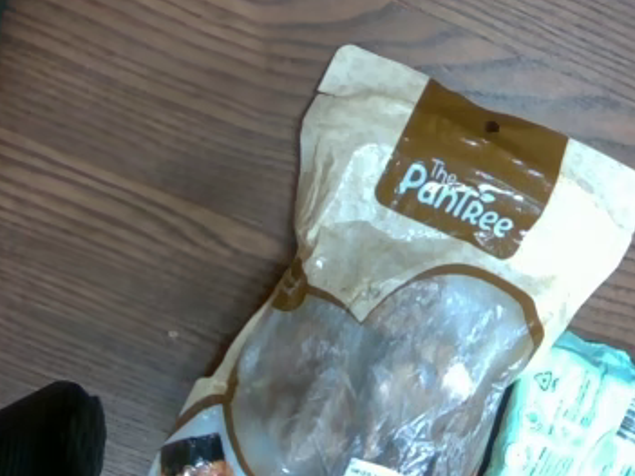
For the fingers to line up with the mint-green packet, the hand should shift 9.6 centimeters to the right.
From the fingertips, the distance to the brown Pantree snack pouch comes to 16.4 centimeters.
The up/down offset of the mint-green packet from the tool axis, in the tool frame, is 13.2 centimeters down.
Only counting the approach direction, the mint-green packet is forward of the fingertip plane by 12.9 centimeters.
